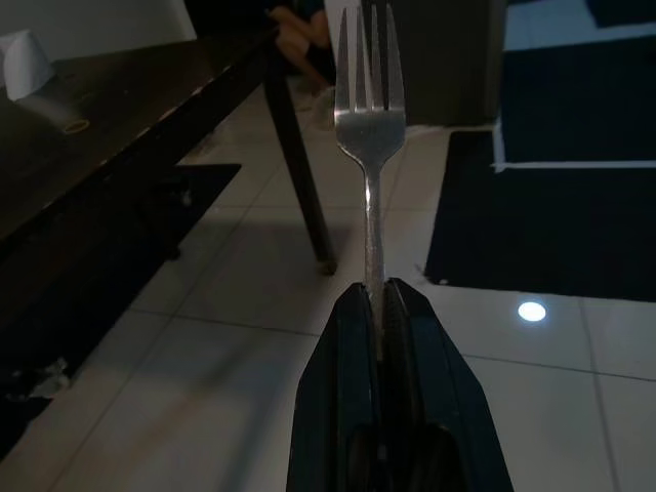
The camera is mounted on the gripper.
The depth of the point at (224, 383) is 974 millimetres.
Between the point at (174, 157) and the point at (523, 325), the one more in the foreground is the point at (174, 157).
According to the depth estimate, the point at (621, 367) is 825 millimetres from the camera.
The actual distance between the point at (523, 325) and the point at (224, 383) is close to 694 millimetres.
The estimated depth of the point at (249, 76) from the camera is 752 millimetres.
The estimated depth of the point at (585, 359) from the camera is 849 millimetres.
